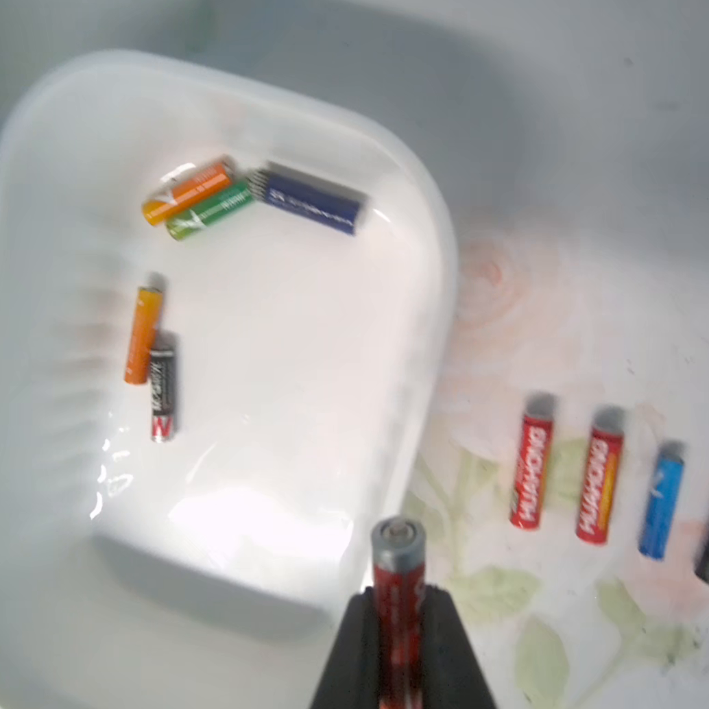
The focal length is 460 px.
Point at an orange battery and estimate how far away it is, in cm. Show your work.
Location: (215, 175)
Opposite edges: (144, 215), (232, 167)
Apparent size = √((232 - 144)² + (215 - 167)²) = 100 px
Physical size ≈ 4.6 cm
Depth = focal length · physical size / apparent size = 460 · 4.6 / 100 = 21.2 cm
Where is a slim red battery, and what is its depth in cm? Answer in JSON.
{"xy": [398, 535], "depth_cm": 8.4}
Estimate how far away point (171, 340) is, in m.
0.224
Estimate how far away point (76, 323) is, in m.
0.205
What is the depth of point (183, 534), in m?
0.235
